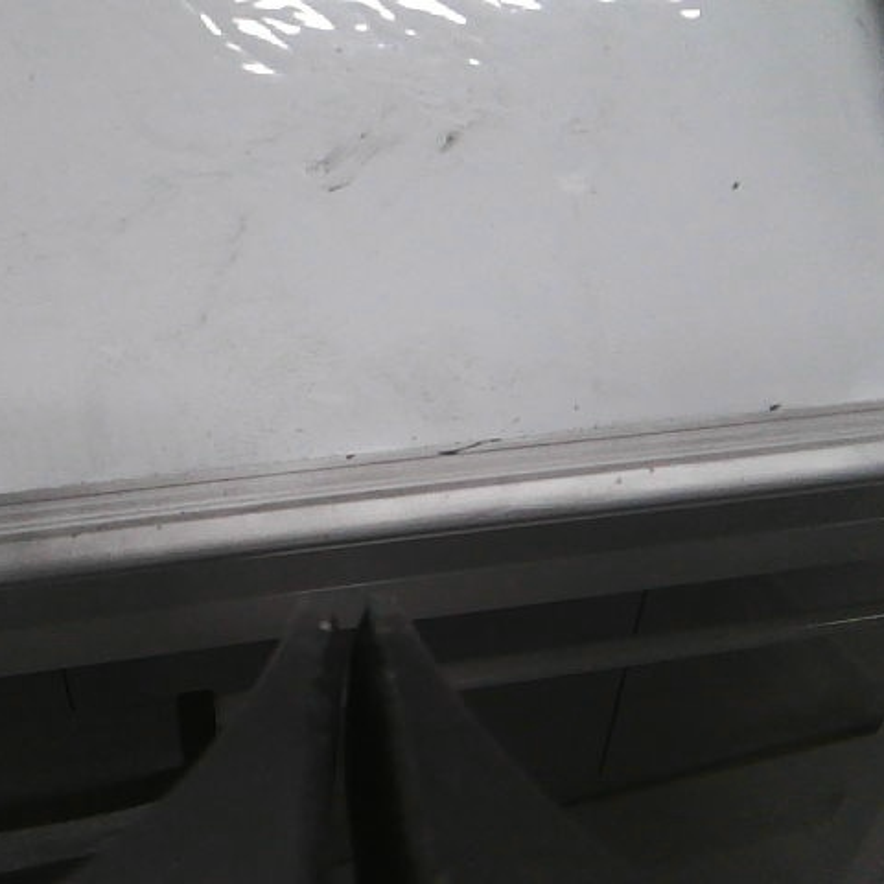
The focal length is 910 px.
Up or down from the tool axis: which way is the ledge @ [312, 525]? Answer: Move down.
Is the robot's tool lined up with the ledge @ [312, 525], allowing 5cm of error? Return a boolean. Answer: True
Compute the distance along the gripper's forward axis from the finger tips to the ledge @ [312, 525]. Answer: About 3.1in along the axis.
